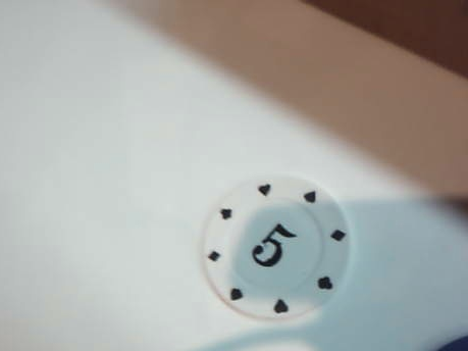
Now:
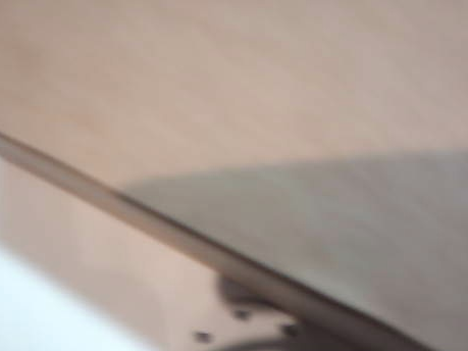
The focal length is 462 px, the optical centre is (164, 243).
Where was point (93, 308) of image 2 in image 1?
[287, 112]
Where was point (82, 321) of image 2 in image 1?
[272, 126]
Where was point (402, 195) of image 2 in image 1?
out of view
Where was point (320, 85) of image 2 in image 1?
out of view
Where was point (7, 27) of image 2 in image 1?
out of view
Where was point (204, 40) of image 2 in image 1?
out of view
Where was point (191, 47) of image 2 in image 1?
out of view
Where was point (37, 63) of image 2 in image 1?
out of view
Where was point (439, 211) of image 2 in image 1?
out of view
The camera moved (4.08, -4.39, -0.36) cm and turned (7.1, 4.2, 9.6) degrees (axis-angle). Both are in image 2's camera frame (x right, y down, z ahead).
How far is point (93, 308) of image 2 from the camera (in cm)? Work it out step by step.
Match in image 1: (287, 112)
Lens distortion: small
With the camera's turn undone = (287, 112) rotated by (-7.1, -4.2, -9.6) degrees = (231, 158)
Disparity in y = 158 - 308 = -150 px
Pixels from centre = 158 - 243 = -85 px
Depth = (focal length * move down - pixels from centre * move ahead) / disparity = (462 * (-4.39) - (-85) * (-0.36)) / (-150) = (-2028.18 - 30.6) / (-150) = -2058.78 / (-150) = 13.7 cm
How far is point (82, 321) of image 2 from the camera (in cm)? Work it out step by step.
Match in image 1: (272, 126)
Lens distortion: small
With the camera's turn undone = (272, 126) rotated by (-7.1, -4.2, -9.6) degrees = (219, 173)
Disparity in y = 173 - 321 = -148 px
Pixels from centre = 173 - 243 = -70 px
Depth = (focal length * move down - pixels from centre * move ahead) / disparity = (462 * (-4.39) - (-70) * (-0.36)) / (-148) = (-2028.18 - 25.2) / (-148) = -2053.38 / (-148) = 13.9 cm
